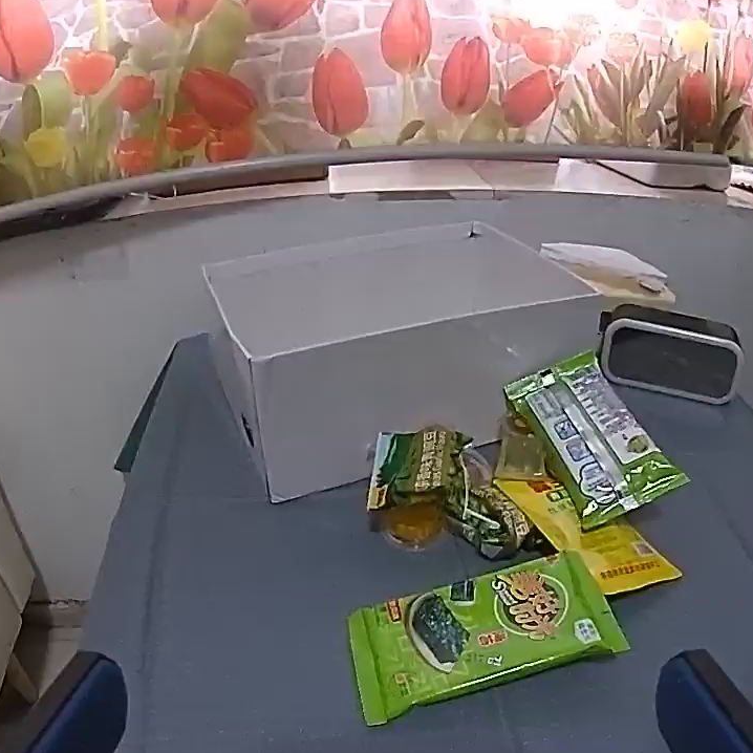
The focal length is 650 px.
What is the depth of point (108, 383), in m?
0.812
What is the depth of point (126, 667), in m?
0.353
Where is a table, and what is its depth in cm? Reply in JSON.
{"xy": [304, 740], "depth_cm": 32.0}
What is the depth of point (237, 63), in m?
0.574
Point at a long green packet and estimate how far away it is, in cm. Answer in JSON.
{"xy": [593, 442], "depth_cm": 43.9}
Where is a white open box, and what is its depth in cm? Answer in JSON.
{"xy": [325, 373], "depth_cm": 42.5}
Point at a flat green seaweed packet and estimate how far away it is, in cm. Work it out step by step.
Position in the image: (482, 636)
Edge pixels: (354, 672), (604, 595)
Apparent size = √((604 - 354)² + (672 - 595)²) = 262 px
True size ≈ 15.2 cm
Distance = focal length · true size / apparent size = 650 · 15.2 / 262 = 37.7 cm
